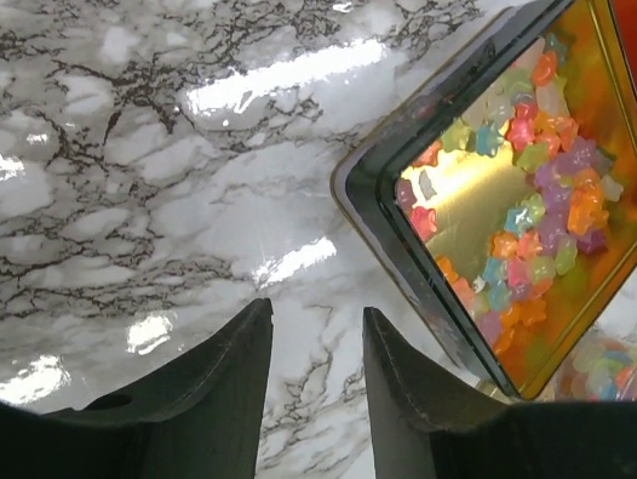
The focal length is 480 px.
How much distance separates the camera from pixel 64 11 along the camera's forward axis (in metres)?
0.19

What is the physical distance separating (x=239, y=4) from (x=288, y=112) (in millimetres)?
51

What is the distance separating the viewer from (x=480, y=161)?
282 mm

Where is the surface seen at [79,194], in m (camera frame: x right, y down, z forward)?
(-0.098, -0.018, 0.198)

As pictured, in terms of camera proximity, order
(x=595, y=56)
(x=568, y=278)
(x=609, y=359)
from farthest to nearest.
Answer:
(x=609, y=359), (x=568, y=278), (x=595, y=56)

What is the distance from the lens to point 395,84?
0.26 meters

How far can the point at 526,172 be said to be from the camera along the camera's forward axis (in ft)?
0.99

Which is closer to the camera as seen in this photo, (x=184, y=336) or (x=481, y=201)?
(x=184, y=336)

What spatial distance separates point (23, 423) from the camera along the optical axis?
3.9cm

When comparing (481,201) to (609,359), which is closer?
(481,201)

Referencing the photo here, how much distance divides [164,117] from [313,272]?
104 millimetres

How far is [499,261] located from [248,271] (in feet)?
0.54

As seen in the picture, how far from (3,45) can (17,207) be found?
60mm

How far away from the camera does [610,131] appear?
0.997 ft

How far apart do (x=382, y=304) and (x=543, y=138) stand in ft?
0.49

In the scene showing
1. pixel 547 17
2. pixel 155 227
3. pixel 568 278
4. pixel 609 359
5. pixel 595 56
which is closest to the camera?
pixel 155 227

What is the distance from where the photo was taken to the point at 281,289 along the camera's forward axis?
0.804 ft

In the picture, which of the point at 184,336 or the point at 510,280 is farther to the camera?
the point at 510,280

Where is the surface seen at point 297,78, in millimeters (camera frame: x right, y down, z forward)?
(-10, -78, 232)

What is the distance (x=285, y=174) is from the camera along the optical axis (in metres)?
0.24

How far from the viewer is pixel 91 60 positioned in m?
0.19

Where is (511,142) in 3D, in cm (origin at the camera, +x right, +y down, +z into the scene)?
(11.8, -5.9, 28.7)

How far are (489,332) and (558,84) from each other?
16.2 cm
